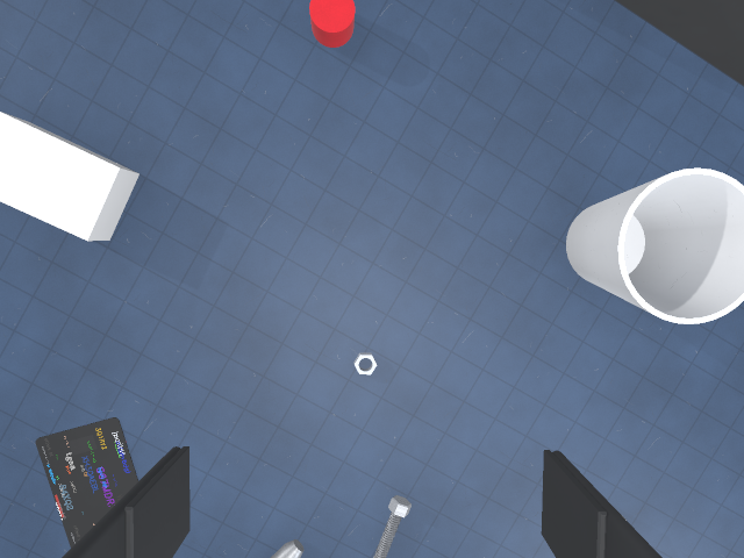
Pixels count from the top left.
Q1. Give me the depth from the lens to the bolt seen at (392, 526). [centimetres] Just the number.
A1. 35

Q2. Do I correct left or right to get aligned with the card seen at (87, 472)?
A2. left

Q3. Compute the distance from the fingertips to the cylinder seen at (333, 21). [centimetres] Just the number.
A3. 26

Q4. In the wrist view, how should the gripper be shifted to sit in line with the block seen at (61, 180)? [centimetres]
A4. 17 left; 11 up

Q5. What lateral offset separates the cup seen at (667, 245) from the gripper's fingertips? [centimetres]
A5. 19 right

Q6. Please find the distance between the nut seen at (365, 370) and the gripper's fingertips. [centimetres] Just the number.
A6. 20

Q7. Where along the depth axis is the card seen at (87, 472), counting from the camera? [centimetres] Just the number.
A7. 34

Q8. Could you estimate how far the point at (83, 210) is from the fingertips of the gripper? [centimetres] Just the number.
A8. 24

